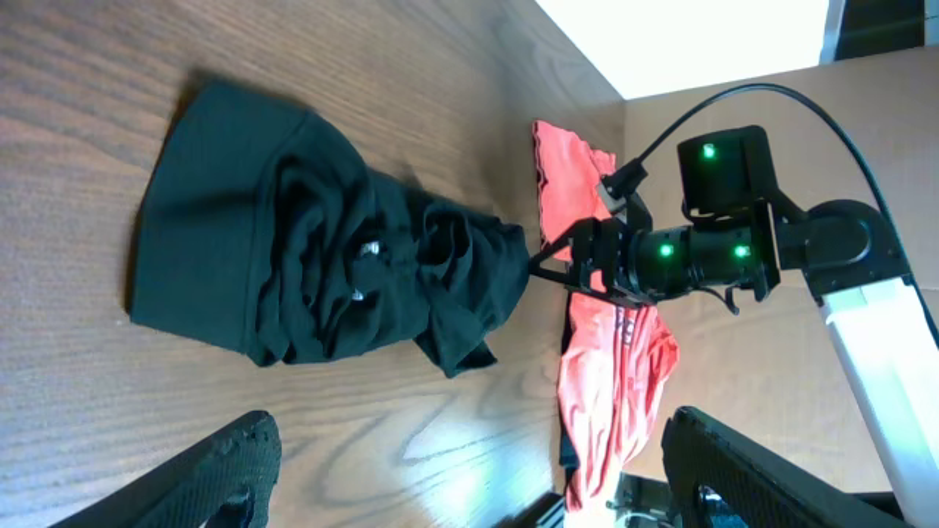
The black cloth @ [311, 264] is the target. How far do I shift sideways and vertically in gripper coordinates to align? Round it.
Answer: Left 11 cm, down 7 cm.
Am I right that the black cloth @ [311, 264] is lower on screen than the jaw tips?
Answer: No.
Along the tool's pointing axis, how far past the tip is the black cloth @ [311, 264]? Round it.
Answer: 21 cm.
